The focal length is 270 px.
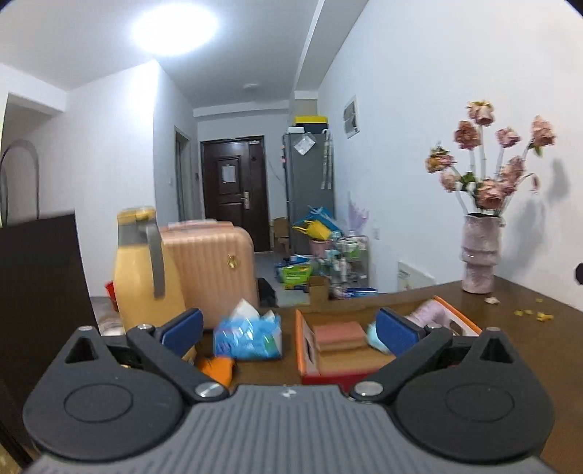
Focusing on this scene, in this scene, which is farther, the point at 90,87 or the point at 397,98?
the point at 90,87

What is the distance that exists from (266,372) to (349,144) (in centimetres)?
246.3

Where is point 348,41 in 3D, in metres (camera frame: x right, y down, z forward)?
(0.545, -1.897, 1.999)

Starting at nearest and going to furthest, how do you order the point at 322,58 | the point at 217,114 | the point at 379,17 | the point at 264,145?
the point at 379,17 → the point at 322,58 → the point at 217,114 → the point at 264,145

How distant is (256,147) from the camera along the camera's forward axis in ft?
15.554

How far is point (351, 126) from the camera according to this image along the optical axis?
2315mm

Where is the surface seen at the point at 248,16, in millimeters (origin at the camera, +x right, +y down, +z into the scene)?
(-383, -2062, 1814)

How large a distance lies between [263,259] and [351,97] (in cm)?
297.5

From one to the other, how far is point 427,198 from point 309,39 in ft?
6.708

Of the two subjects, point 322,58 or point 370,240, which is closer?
point 370,240

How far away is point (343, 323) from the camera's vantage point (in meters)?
0.574

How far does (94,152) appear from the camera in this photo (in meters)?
2.368

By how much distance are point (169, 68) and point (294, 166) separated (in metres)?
2.026

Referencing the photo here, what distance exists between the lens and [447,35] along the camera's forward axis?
0.808 meters

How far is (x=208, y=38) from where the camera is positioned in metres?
2.092

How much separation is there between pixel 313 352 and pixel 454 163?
1065 mm

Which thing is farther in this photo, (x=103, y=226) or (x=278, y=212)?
(x=278, y=212)

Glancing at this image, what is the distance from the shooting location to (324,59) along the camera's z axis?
2.558m

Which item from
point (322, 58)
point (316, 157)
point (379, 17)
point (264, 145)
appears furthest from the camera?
point (264, 145)

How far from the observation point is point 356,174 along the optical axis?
242.2 cm

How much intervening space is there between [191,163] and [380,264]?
11.348 ft

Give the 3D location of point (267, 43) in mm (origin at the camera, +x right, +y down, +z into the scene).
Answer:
(-248, -2169, 2369)

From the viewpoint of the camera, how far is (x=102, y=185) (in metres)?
2.443
